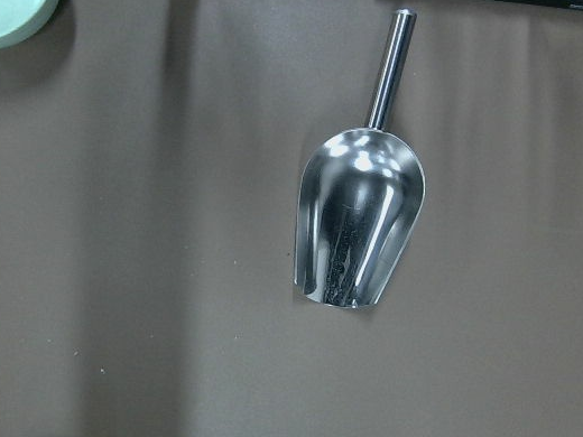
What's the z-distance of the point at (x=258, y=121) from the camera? 17.7 inches
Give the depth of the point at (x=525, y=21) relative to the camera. 18.6 inches
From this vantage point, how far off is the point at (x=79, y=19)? 17.5 inches
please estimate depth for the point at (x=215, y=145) 17.6 inches
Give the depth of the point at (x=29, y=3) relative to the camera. 17.1 inches
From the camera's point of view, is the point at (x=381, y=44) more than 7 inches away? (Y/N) Y
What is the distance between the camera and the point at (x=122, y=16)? 17.6 inches
